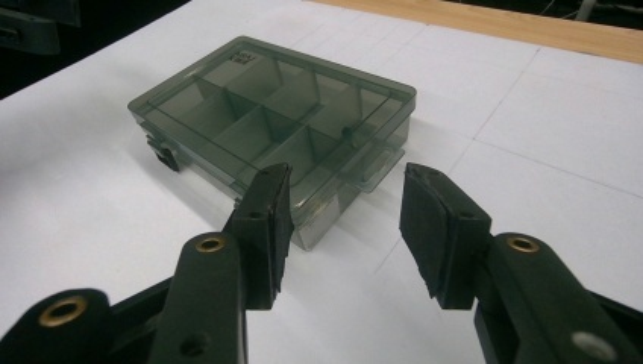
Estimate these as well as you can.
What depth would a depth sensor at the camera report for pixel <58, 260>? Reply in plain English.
I'd say 24.1 cm.
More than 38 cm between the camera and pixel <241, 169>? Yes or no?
No
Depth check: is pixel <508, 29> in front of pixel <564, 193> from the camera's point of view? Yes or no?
No
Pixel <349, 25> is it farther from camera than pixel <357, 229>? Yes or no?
Yes
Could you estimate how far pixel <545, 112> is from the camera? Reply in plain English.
Looks like 26.2 cm.
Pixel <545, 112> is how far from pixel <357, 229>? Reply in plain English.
Around 18.3 cm, point to point.
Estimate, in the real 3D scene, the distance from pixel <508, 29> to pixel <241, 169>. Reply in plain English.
I'd say 35.8 cm.
